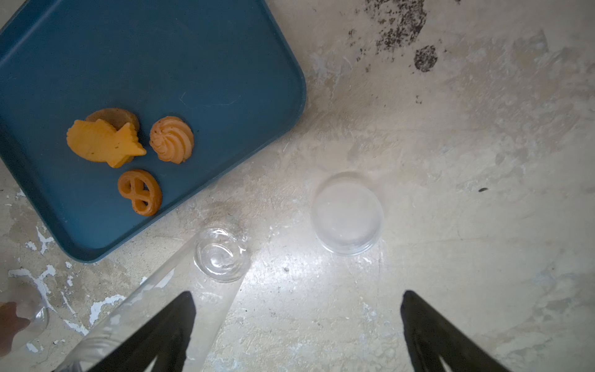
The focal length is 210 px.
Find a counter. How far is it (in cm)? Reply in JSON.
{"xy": [450, 161], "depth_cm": 18.1}
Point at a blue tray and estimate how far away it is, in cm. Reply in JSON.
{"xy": [193, 64], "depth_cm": 19.1}
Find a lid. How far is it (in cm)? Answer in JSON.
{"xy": [348, 214], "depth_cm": 19.8}
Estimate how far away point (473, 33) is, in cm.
16.6
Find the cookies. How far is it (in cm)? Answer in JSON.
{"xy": [171, 140], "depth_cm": 19.1}
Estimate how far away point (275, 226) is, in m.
0.208
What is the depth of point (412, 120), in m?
0.180
